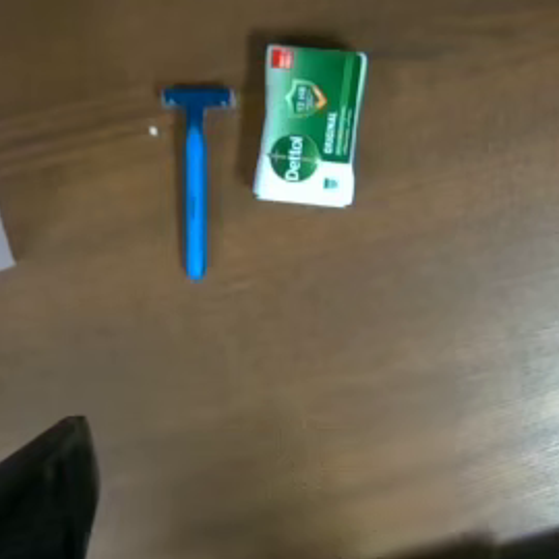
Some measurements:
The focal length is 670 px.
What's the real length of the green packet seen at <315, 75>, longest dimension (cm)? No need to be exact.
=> Roughly 8 centimeters.
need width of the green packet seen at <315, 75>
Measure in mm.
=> I'd estimate 51 millimeters.
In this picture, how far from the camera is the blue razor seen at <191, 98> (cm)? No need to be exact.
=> It's roughly 40 centimeters from the lens.
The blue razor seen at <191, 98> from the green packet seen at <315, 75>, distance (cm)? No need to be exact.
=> It comes to 8 centimeters.
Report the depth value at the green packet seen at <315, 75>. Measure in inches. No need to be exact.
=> The depth is 15 inches.
